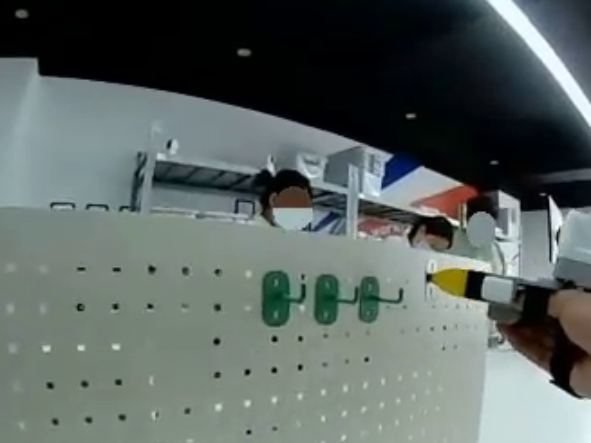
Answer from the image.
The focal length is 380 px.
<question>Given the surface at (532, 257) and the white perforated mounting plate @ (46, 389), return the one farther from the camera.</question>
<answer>The surface at (532, 257).</answer>
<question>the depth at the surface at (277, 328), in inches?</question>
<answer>About 11.9 in.</answer>
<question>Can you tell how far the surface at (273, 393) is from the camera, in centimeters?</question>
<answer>About 29.2 cm.</answer>
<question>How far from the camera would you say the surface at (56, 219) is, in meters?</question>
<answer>About 0.223 m.</answer>
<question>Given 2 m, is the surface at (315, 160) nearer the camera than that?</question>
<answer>No.</answer>
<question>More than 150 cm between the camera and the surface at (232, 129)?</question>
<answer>Yes.</answer>
